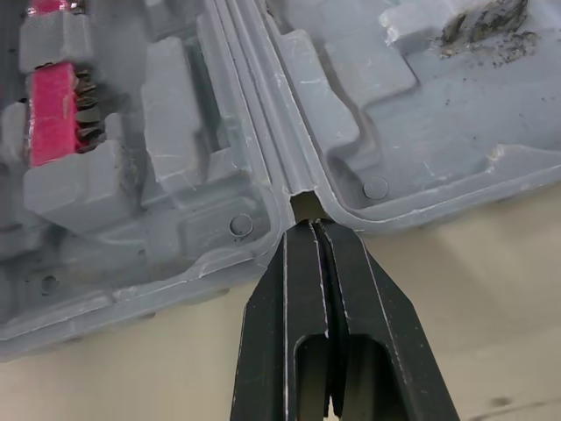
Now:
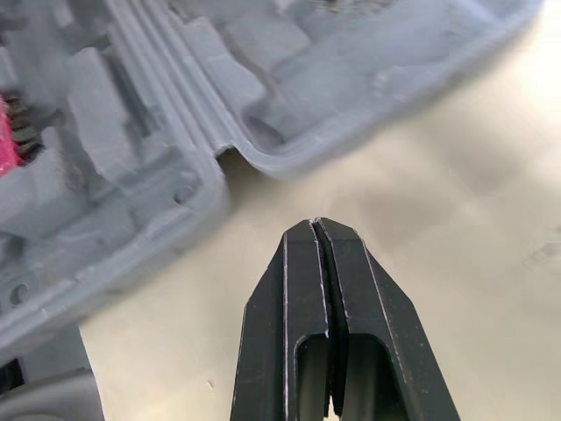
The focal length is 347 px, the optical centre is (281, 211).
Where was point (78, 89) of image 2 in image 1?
[153, 80]
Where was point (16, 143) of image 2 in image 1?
[78, 124]
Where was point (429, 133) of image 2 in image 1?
[534, 224]
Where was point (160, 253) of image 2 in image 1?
[207, 291]
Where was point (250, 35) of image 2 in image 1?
[349, 60]
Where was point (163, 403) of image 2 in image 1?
out of view
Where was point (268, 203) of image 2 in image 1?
hidden
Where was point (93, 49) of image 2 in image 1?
[178, 40]
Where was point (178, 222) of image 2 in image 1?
[235, 264]
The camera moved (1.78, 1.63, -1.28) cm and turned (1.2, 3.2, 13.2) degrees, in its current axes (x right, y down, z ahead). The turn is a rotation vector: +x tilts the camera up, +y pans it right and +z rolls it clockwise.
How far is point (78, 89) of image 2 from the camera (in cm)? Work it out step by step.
Same point in image 1: (153, 80)
Lens distortion: small
Without the rotation = (153, 80) rotated by (-1.2, -3.2, -13.2) degrees = (105, 120)
Shift in y = 120 − 89 = 31 px
Pixels from centre = 120 − 211 = -91 px
Depth = (focal length × move down − pixels from centre × move ahead) ÷ shift = (347 × 1.63 − (-91) × (-1.28)) ÷ 31 = (565.61 − 116.48) ÷ 31 = 449.13 ÷ 31 = 14.5 cm
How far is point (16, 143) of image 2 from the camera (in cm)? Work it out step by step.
Same point in image 1: (78, 124)
Lens distortion: small
Without the rotation = (78, 124) rotated by (-1.2, -3.2, -13.2) degrees = (38, 181)
Shift in y = 181 − 143 = 38 px
Pixels from centre = 181 − 211 = -30 px
Depth = (focal length × move down − pixels from centre × move ahead) ÷ shift = (347 × 1.63 − (-30) × (-1.28)) ÷ 38 = (565.61 − 38.4) ÷ 38 = 527.21 ÷ 38 = 13.9 cm
